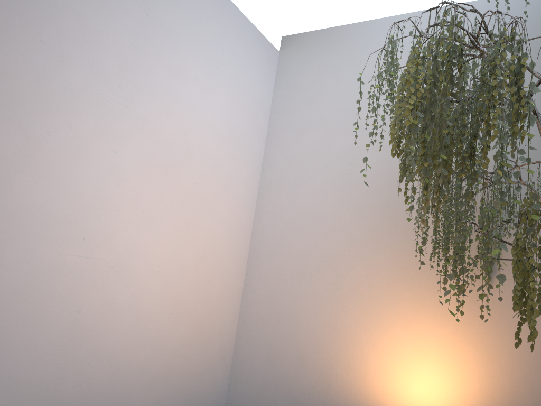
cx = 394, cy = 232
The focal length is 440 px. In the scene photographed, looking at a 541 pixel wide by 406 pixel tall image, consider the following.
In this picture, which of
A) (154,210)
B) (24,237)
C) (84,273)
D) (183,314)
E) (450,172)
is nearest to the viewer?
(450,172)

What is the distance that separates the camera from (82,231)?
7.55 ft

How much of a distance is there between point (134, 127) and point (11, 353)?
131 centimetres

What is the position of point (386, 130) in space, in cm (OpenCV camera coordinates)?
(-8, -78, 340)

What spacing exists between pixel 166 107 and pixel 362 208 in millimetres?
1449

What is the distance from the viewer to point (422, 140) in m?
1.65

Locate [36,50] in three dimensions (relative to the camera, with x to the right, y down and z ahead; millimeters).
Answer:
(-1707, -859, 2093)

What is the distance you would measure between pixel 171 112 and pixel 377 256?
1.66m

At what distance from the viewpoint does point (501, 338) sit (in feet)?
9.14

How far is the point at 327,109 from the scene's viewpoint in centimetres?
363

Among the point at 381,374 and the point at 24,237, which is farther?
the point at 381,374

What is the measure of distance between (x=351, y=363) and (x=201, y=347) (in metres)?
1.05

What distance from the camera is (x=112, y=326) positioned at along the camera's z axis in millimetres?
2464

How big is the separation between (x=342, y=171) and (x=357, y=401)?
1687 millimetres

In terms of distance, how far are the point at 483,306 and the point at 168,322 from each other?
198 cm

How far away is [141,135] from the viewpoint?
2.63 metres

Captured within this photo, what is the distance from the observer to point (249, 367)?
3326 millimetres

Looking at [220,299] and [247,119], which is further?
[247,119]

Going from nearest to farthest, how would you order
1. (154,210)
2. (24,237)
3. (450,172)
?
1. (450,172)
2. (24,237)
3. (154,210)

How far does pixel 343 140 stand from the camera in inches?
138

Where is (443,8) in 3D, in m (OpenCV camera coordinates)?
(0.34, -1.76, 3.49)

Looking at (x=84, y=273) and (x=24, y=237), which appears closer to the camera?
(x=24, y=237)

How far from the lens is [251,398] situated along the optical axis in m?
3.26
